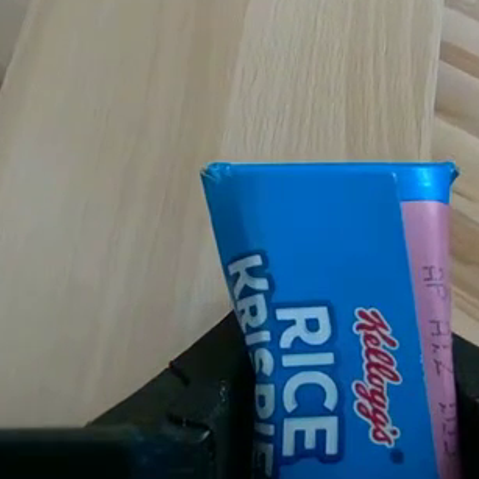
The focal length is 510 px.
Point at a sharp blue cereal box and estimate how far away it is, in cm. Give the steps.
Location: (328, 228)
Edge pixels: (246, 340), (450, 335)
Size in the image = √((450 - 246)² + (340 - 335)²) = 204 px
Physical size ≈ 2.8 cm
Depth = focal length · physical size / size in the image = 510 · 2.8 / 204 = 7.0 cm
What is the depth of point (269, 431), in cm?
6.7
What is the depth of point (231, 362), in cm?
7.5
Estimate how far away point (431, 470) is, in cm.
6.4
